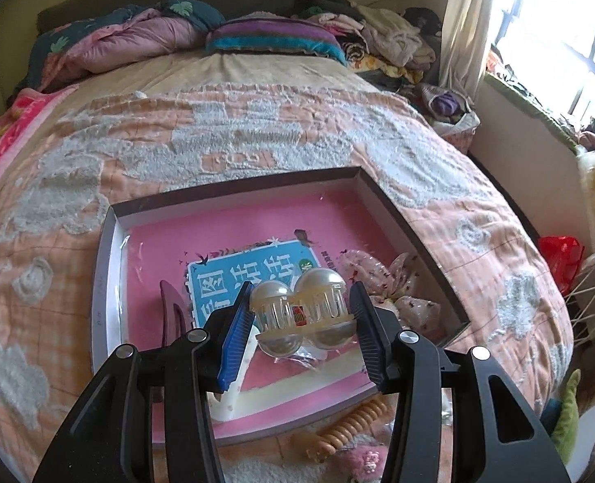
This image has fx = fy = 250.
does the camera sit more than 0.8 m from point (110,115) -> no
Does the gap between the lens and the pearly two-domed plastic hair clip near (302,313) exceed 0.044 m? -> yes
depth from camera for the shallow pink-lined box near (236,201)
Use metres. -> 0.268 m
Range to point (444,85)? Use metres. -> 1.232 m
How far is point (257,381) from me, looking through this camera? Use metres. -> 0.170 m
